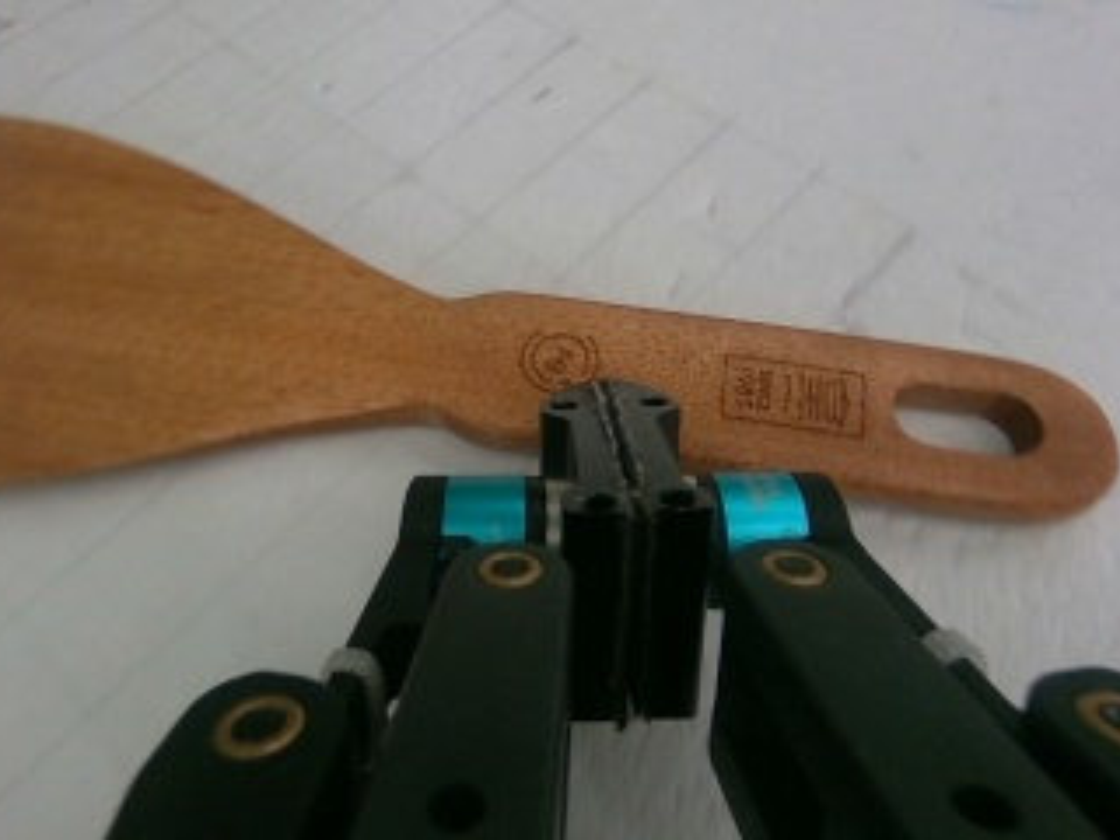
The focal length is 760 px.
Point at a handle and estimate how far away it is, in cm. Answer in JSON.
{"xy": [761, 397], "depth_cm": 10.3}
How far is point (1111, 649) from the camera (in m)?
0.10
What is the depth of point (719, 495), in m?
0.08
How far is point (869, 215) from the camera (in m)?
0.13
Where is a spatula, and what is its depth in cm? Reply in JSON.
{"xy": [134, 316], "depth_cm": 11.3}
